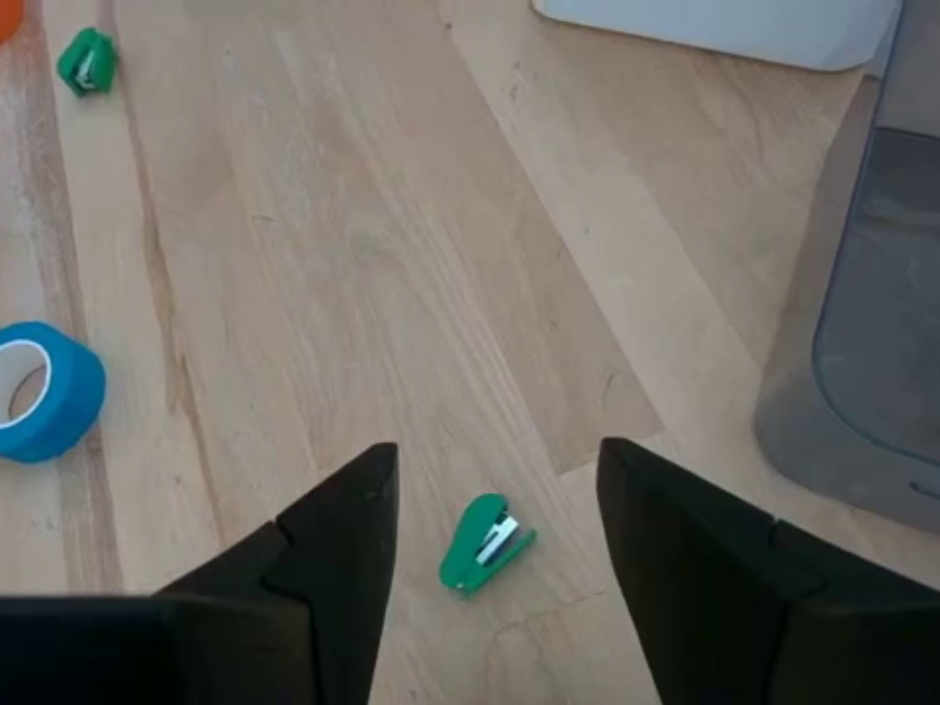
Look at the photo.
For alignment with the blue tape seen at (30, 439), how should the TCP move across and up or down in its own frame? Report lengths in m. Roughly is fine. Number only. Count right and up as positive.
(-0.19, -0.08)
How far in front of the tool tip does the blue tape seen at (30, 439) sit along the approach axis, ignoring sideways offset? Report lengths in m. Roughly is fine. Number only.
0.15
